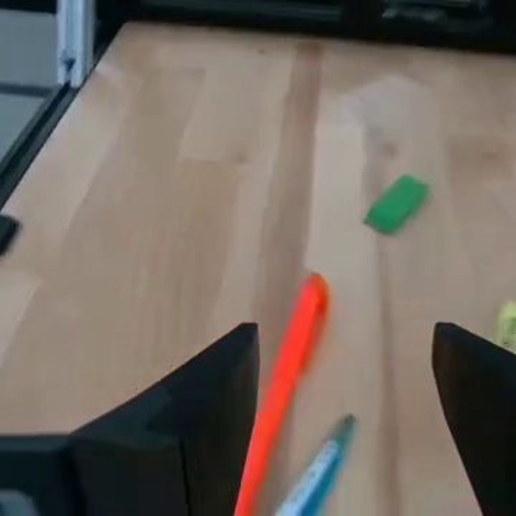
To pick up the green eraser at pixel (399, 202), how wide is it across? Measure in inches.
About 0.9 in.
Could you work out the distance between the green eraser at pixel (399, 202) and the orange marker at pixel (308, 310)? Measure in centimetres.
I get 10.2 cm.
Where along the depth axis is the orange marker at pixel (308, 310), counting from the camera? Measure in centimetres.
Close to 23.4 cm.
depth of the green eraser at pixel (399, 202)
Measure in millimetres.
Looks like 292 mm.
